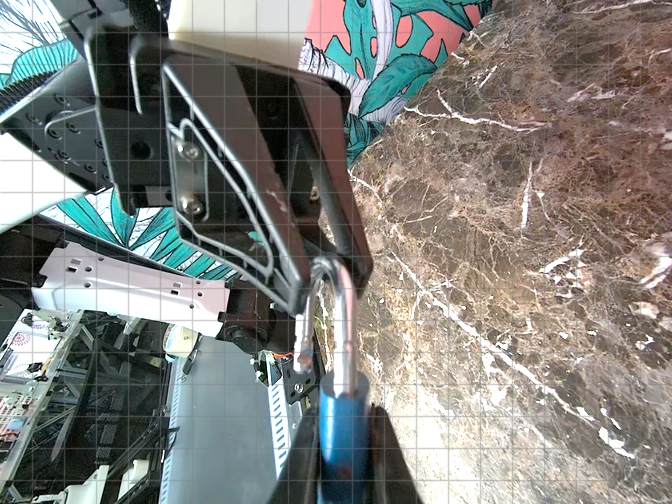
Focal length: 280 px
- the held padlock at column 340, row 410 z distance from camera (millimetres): 70
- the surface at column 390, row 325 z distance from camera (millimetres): 384
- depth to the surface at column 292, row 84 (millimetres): 108
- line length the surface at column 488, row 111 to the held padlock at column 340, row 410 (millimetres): 482
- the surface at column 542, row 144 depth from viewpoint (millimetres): 346
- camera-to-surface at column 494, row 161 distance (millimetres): 382
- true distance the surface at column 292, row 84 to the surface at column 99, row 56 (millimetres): 61
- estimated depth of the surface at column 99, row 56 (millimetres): 94
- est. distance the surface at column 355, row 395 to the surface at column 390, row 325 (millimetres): 324
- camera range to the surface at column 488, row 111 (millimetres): 425
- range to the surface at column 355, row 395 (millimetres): 73
